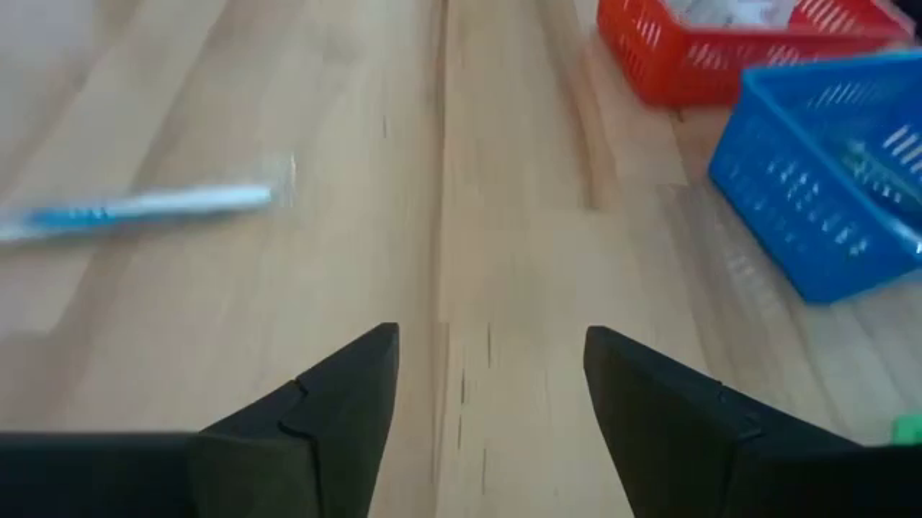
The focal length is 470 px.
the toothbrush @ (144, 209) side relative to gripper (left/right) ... left
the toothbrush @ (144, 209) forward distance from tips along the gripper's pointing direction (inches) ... 3.5
